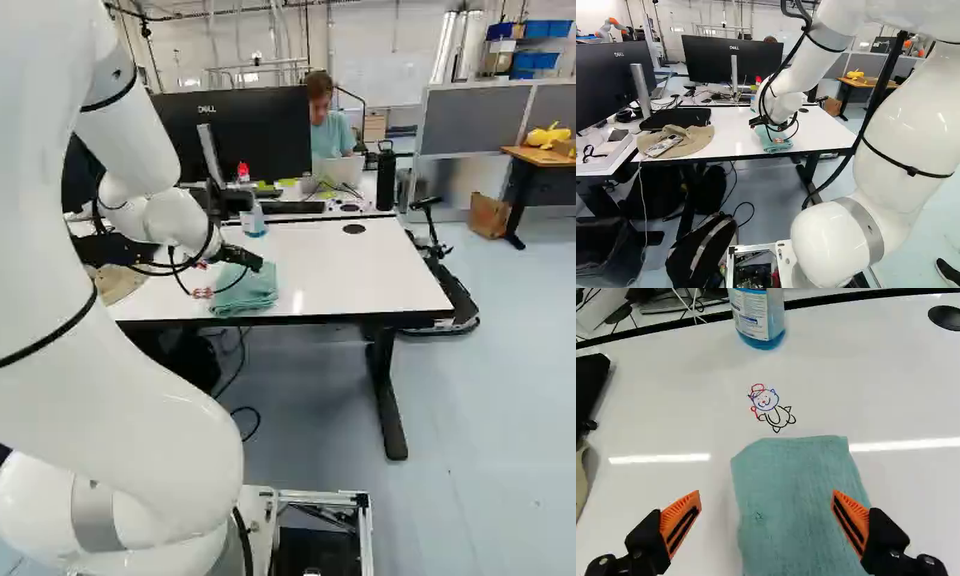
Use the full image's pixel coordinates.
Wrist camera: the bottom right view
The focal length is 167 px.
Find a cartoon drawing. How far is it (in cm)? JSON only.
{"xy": [766, 400], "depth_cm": 29.9}
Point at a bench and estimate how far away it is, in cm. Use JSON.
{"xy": [674, 423], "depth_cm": 30.4}
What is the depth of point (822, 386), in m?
0.295
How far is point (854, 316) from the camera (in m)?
0.358
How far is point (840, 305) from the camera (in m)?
0.377
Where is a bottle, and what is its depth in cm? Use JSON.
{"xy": [755, 315], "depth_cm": 29.2}
